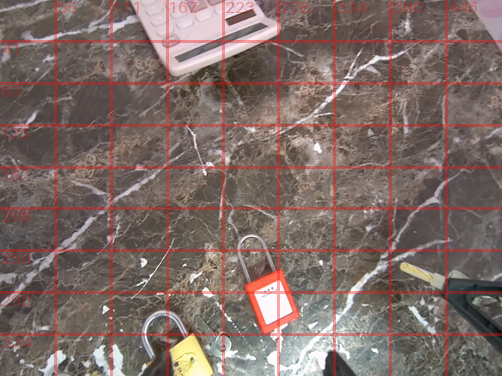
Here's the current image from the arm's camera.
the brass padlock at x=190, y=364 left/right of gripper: left
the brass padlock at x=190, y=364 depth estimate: 22.4 centimeters
